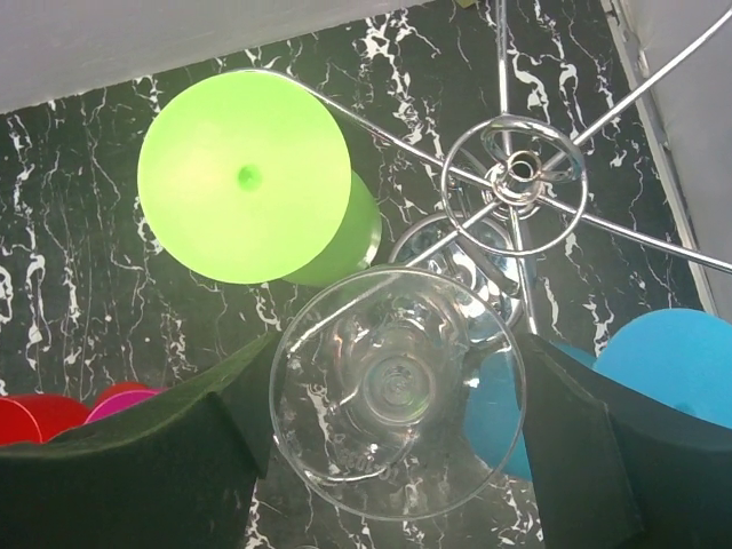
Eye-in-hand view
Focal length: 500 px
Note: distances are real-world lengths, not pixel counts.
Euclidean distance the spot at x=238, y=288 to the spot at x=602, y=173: 0.398 m.
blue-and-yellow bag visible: False.
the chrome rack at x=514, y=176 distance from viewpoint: 0.168 m.
